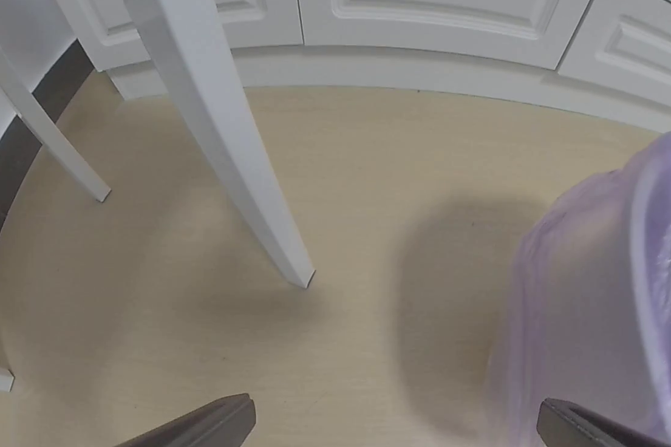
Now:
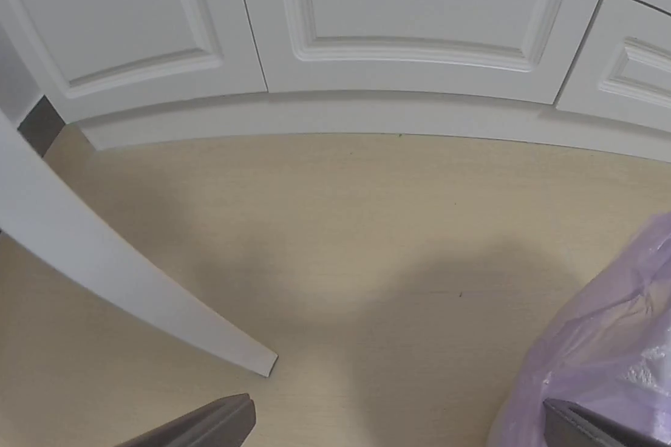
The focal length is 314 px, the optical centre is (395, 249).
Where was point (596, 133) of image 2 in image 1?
[593, 100]
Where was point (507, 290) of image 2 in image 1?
[512, 224]
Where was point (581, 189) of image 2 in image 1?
[578, 148]
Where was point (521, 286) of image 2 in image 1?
[525, 221]
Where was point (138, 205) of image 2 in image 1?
[172, 146]
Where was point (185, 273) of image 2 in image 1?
[223, 203]
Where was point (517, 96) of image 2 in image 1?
[524, 61]
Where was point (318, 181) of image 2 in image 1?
[345, 127]
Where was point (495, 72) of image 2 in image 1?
[506, 39]
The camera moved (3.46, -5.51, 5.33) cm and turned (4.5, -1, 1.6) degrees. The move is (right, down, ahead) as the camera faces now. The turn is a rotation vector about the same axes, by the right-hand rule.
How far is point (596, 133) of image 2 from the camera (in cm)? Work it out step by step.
In image 1: (593, 100)
Lens distortion: too large to triangulate
Depth by eye: about 45.7 cm
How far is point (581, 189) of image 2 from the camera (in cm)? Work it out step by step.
In image 1: (578, 148)
Lens distortion: too large to triangulate
Depth by eye: about 44.6 cm
